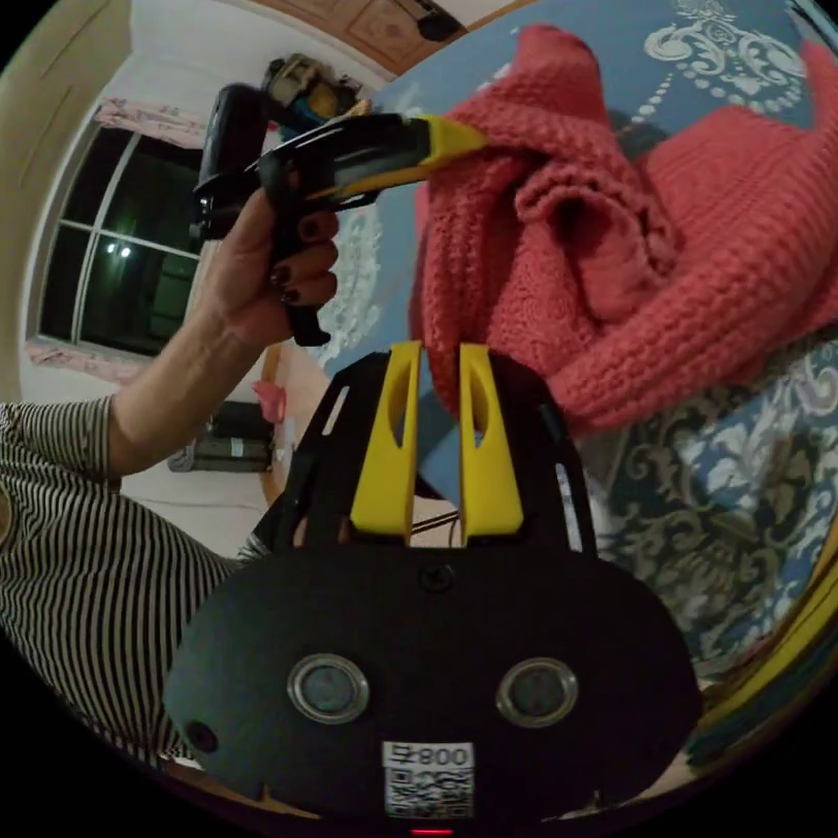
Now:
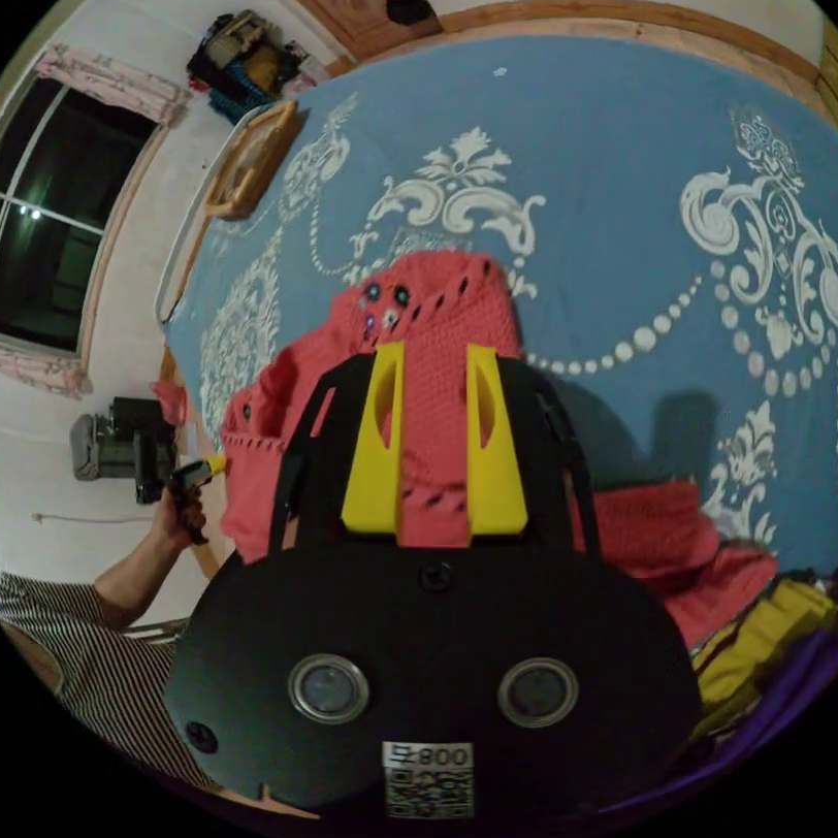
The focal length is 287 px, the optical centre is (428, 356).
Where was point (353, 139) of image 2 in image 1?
[427, 107]
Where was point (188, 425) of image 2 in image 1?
[286, 421]
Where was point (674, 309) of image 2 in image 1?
[661, 89]
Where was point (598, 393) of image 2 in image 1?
[630, 141]
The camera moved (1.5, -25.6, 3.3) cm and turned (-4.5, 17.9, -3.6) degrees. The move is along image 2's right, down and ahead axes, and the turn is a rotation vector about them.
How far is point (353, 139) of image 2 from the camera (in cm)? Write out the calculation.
Match in image 1: (427, 107)
Lens distortion: too large to triangulate
Depth ≈ 41.7 cm
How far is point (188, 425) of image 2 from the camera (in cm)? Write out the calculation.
Match in image 1: (286, 421)
Lens distortion: too large to triangulate
Depth ≈ 194.9 cm
